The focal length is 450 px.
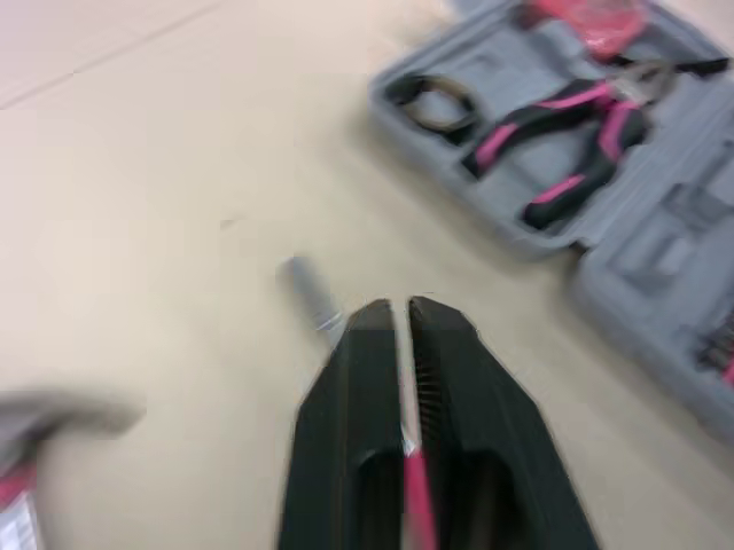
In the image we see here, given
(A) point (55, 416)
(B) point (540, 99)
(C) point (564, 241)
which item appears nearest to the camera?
(A) point (55, 416)

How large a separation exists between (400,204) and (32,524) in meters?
0.183

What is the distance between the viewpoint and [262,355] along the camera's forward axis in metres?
0.181

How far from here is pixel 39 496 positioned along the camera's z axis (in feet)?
0.497

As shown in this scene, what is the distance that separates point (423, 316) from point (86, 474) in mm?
143

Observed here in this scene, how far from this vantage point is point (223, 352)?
7.09 inches

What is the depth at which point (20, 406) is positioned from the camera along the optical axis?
6.43 inches

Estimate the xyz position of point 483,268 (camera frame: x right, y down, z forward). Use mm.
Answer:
(53, -3, 201)

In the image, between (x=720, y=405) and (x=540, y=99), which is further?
(x=540, y=99)

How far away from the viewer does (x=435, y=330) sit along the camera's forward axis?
78 mm

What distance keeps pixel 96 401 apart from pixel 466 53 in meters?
0.241

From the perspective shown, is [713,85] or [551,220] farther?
[713,85]

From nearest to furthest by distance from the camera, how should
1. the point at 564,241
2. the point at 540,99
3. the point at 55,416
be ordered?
the point at 55,416 < the point at 564,241 < the point at 540,99

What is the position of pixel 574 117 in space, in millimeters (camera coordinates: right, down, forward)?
(104, -79, 221)

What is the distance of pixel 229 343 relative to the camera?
0.182 metres

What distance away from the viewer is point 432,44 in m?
0.239

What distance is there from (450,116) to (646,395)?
154mm

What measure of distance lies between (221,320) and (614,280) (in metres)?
0.164

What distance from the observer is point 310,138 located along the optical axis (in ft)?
0.742

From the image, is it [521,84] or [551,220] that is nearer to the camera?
[551,220]

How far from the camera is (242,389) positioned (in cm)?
17.5

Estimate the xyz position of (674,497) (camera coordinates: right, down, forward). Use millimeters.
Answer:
(116, 83, 166)
